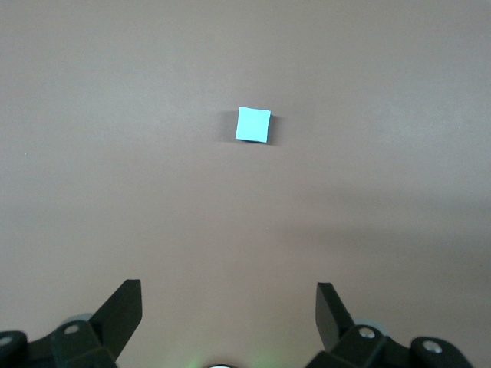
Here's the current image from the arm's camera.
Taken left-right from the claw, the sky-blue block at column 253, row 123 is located 2.0 centimetres to the right.
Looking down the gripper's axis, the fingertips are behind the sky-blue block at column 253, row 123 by 40.2 centimetres.
